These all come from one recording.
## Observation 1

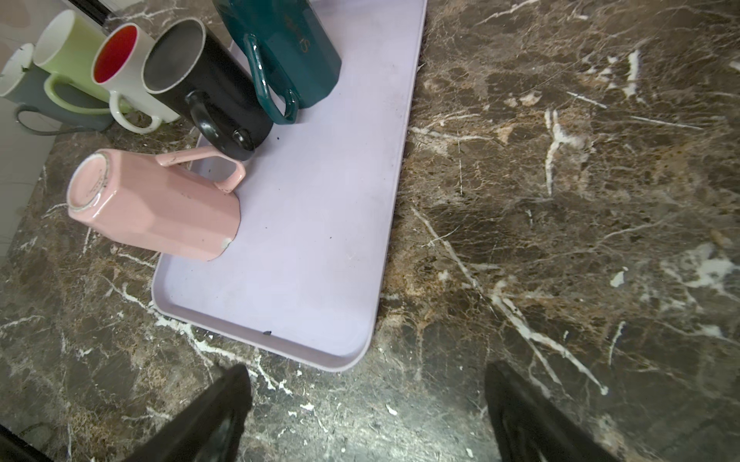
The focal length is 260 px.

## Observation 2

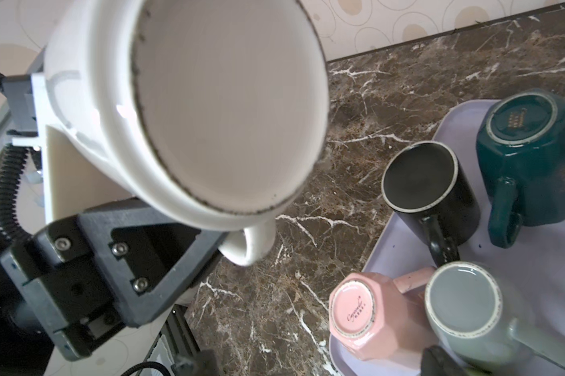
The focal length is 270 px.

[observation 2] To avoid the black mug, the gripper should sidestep left.
